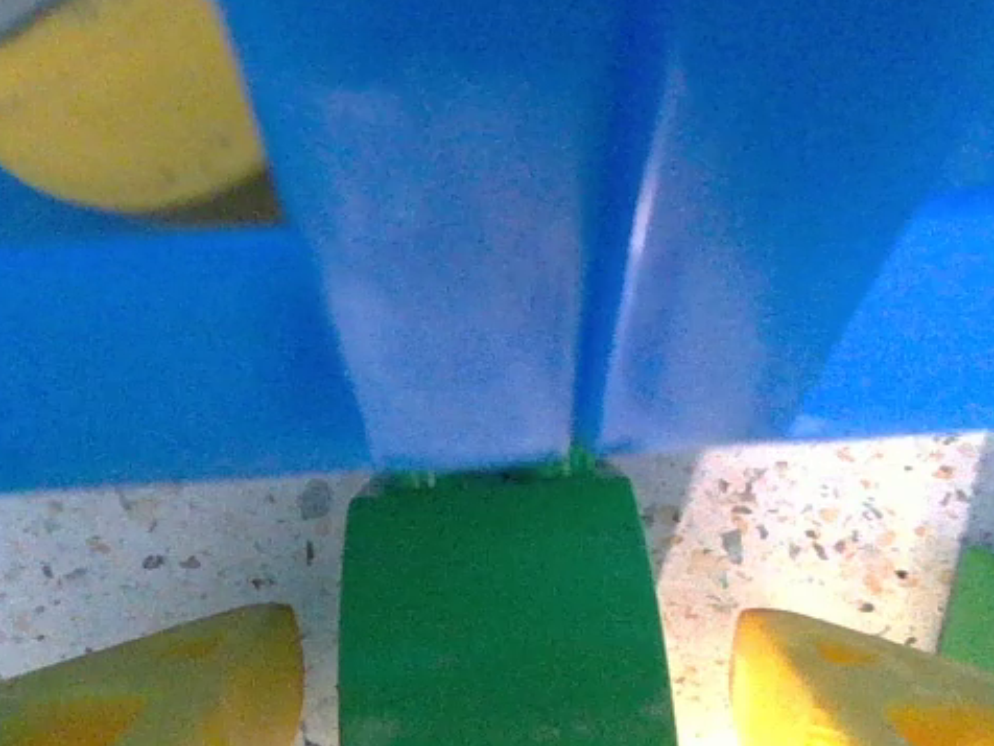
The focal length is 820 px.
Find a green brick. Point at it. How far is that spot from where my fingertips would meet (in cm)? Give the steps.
Where the fingertips would meet: at (514, 650), depth ≈ 9.3 cm
Green brick: at (508, 657), depth ≈ 7.8 cm
Forward = object depth - fingertip depth = 7.8 - 9.3 = -1.5 cm
Right of the fingertips ≈ -0.1 cm
Down from the fingertips ≈ -0.5 cm
Distance = √(forward² + right² + down²) = √((-1.5)² + (-0.1)² + (-0.5)²) = 1.6 cm
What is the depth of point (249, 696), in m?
0.077
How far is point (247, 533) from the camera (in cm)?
10.5
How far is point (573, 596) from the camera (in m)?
0.080
